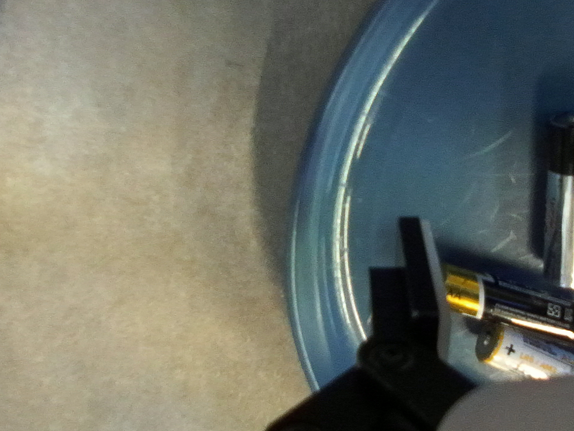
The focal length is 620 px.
**Question:** Has pixel column 254, row 128 got more than 30 centimetres of space between it and the camera?
**Answer:** no

**Question:** Between pixel column 343, row 216 and pixel column 211, row 348, which is further from where the shot was taken?
**Answer:** pixel column 211, row 348

**Question:** Which one is closer to the lens, pixel column 489, row 318 or pixel column 187, row 339, in this image?
**Answer:** pixel column 489, row 318

**Question:** What's the camera's distance to pixel column 100, row 27? I need it in centimetres.
**Answer:** around 17.0 centimetres

